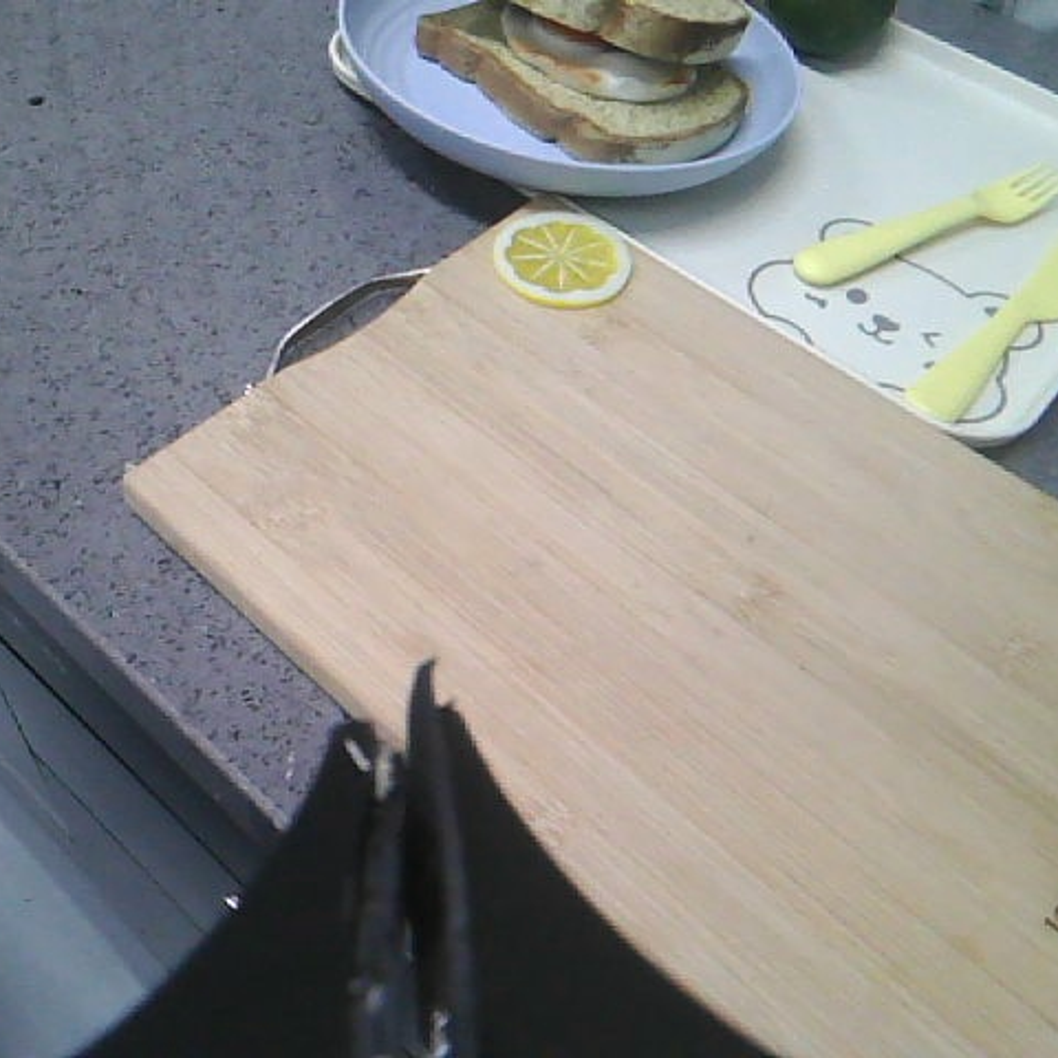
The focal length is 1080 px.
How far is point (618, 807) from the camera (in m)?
0.317
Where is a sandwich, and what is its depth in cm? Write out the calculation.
Position in the image: (611, 78)
Endpoints: (466, 81), (741, 81)
Apparent size = 741 - 466 = 275 px
Actual size ≈ 13.1 cm
Depth = focal length · actual size / apparent size = 1080 · 13.1 / 275 = 51.4 cm
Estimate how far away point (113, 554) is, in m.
0.378
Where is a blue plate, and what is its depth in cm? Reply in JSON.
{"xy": [448, 100], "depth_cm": 52.9}
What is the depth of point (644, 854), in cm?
30.9
